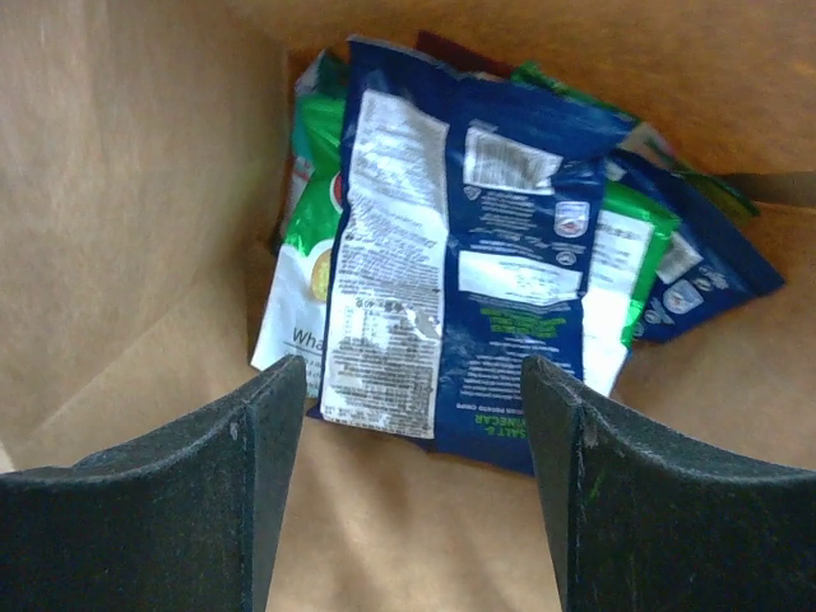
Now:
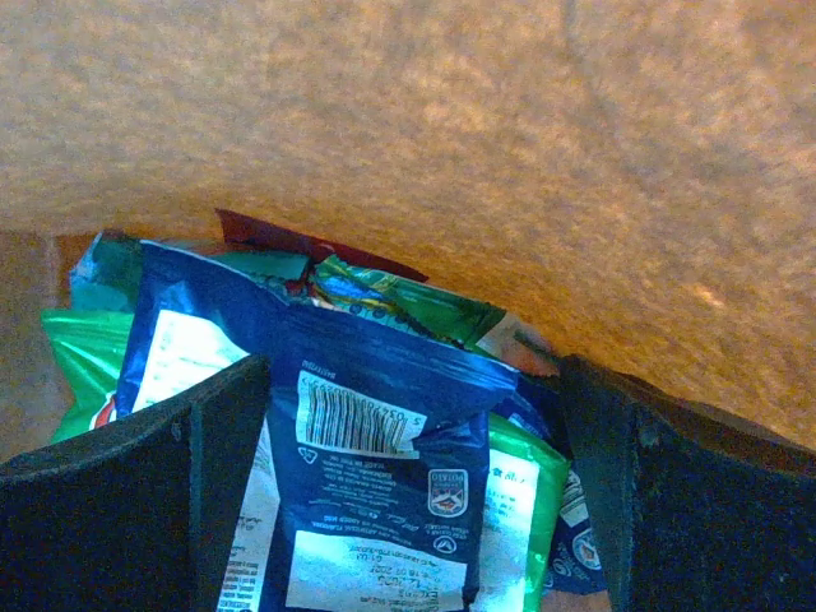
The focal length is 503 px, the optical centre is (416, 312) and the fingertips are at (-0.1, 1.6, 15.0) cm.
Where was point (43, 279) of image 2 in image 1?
[283, 85]
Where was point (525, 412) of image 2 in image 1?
[648, 190]
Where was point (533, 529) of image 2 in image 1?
[639, 278]
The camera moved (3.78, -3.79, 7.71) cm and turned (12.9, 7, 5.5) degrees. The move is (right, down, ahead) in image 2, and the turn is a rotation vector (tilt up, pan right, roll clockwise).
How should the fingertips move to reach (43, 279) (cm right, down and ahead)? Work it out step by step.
Same point in image 1: (283, 85)
Lens distortion: small
With the camera's turn undone = (283, 85) rotated by (-12.9, -7, -5.5) degrees = (211, 220)
Parallax in x = 211 - 43 = 168 px
Pixels from centre = 211 - 416 = -205 px
Depth = (focal length · move right - pixels from centre · move ahead) / parallax = (503 · 3.78 - (-205) · 7.71) / 168 = (1901.34 - (-1580.55)) / 168 = 3481.89 / 168 = 20.7 cm
Right of the camera ≈ -15.6 cm
Down from the camera ≈ -1.4 cm
From the fingertips = (right, down, depth) - fingertips = (-15.6, -1.4, 20.7) - (-0.1, 1.6, 15.0) = (-15.5, -3.0, 5.7) cm
If I closed now, would that point be between the fingertips? no
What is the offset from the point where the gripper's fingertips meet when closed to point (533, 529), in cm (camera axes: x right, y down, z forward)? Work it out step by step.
Same point in image 1: (639, 278)
Lens distortion: small
With the camera's turn undone = (639, 278) rotated by (-12.9, -7, -5.5) degrees = (571, 373)
Parallax in y = 373 - 529 = -156 px
Pixels from centre = 373 - 312 = 61 px
Depth = (focal length · move down - pixels from centre · move ahead) / parallax = (503 · (-3.79) - 61 · 7.71) / (-156) = (-1906.37 - 470.31) / (-156) = -2376.68 / (-156) = 15.2 cm
Right of the camera = (x - centre x) · depth / focal length = (533 - 416) · 15.2 / 503 = 3.5 cm
Down from the camera = (y - centre y) · depth / focal length = (529 - 312) · 15.2 / 503 = 6.6 cm
From the fingertips = (right, down, depth) - fingertips = (3.5, 6.6, 15.2) - (-0.1, 1.6, 15.0) = (3.6, 5.0, 0.2) cm
If I closed now, would that point be between the fingertips? no
